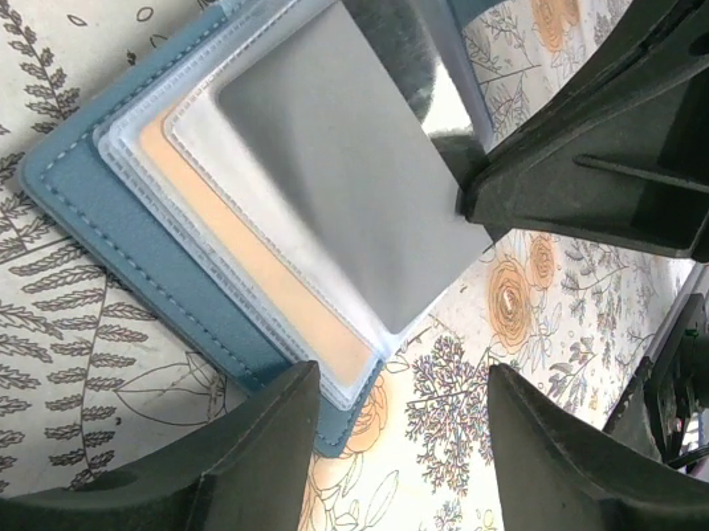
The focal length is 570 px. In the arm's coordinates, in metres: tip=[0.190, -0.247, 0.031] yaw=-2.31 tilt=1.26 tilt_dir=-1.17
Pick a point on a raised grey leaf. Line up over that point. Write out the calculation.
Raised grey leaf: at (337, 176)
Where the gripper would land: (356, 374)
Gap right in the image ≈ -0.021 m
Gap up in the image ≈ 0.048 m
Image right, in the arm's axes = (cos(yaw), sin(yaw)) = (cos(-2.31), sin(-2.31)) = (-0.674, -0.739)
Image up, in the arm's axes = (-sin(yaw), cos(yaw)) = (0.739, -0.674)
Move = gap right · image right + gap up · image up = -0.021 · (-0.674, -0.739) + 0.048 · (0.739, -0.674) = (0.050, -0.017) m
Target = tip + move = (0.190, -0.247) + (0.050, -0.017) = (0.240, -0.264) m
Length of the move = √(0.050² + (-0.017)²) = 0.053 m
Lined up to begin with (within 0.02 m)? 0.053 ≥ 0.02, so no
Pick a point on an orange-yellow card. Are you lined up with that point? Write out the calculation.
Orange-yellow card: at (244, 268)
Where the gripper would land: (356, 374)
Gap right in the image ≈ -0.040 m
Gap up in the image ≈ 0.023 m
Image right, in the arm's axes = (cos(yaw), sin(yaw)) = (cos(-2.31), sin(-2.31)) = (-0.674, -0.739)
Image up, in the arm's axes = (-sin(yaw), cos(yaw)) = (0.739, -0.674)
Move = gap right · image right + gap up · image up = -0.040 · (-0.674, -0.739) + 0.023 · (0.739, -0.674) = (0.044, 0.014) m
Target = tip + move = (0.190, -0.247) + (0.044, 0.014) = (0.234, -0.233) m
Length of the move = √(0.044² + 0.014²) = 0.046 m
Lined up (within 0.02 m)? 0.046 ≥ 0.02, so no
